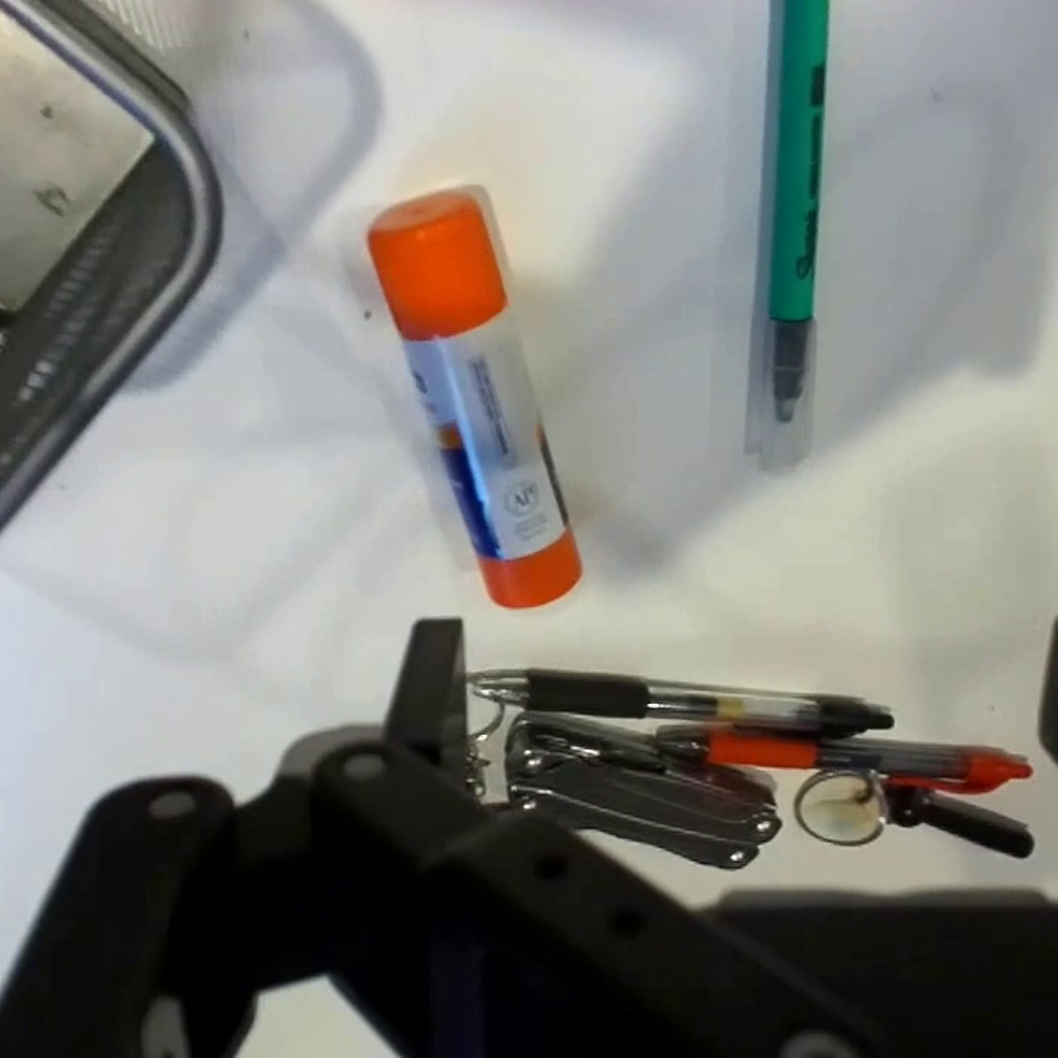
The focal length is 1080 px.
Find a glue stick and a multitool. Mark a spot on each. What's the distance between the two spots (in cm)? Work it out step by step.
Glue stick: pixel (487, 425), depth ≈ 25.5 cm
Multitool: pixel (639, 794), depth ≈ 33.7 cm
Difference across the image ≈ 11.5 cm
Depth difference = 33.7 - 25.5 = 8.2 cm
Total distance = sqrt(difference across the image^2 + depth difference^2) = sqrt(11.5^2 + 8.2^2) = 14.1 cm
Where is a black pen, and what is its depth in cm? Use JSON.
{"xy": [692, 704], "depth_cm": 33.4}
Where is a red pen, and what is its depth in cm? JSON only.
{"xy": [854, 754], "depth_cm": 35.7}
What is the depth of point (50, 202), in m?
0.240
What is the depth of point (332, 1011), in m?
0.383
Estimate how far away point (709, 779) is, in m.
0.343
